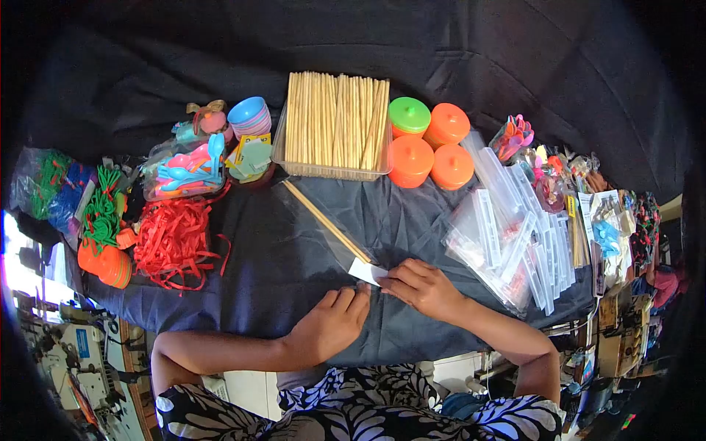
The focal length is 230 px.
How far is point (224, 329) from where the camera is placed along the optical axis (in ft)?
0.940

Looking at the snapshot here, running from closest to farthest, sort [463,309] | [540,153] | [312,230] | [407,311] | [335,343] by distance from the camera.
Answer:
[335,343], [463,309], [407,311], [312,230], [540,153]

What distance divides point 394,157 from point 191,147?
416 millimetres

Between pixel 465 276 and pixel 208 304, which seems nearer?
pixel 208 304

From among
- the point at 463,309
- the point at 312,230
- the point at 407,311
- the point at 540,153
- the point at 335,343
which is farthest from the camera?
the point at 540,153

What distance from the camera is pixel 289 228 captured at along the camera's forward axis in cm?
35.9

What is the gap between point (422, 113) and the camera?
37.0cm

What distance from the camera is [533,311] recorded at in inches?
12.67

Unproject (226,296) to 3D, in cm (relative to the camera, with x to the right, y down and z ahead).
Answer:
(-20.0, 11.7, 31.0)

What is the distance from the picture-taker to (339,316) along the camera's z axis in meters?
0.267

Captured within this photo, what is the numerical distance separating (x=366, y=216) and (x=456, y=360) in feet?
3.400

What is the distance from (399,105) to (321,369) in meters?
0.551

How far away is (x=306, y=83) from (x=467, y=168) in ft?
1.097

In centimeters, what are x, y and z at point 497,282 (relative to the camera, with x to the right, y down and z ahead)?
(27.1, 11.2, 35.0)

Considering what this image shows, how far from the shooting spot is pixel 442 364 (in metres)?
0.906

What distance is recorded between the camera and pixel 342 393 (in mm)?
335

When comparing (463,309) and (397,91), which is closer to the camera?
(463,309)

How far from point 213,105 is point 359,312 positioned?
42.6 centimetres

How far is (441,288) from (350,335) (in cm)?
13.7

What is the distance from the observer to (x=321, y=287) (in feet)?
1.119

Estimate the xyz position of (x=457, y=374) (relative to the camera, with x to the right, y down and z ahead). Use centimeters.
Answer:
(54.7, 78.5, 88.7)

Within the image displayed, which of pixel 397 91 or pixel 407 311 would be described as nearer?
pixel 407 311

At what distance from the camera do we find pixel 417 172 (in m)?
0.373
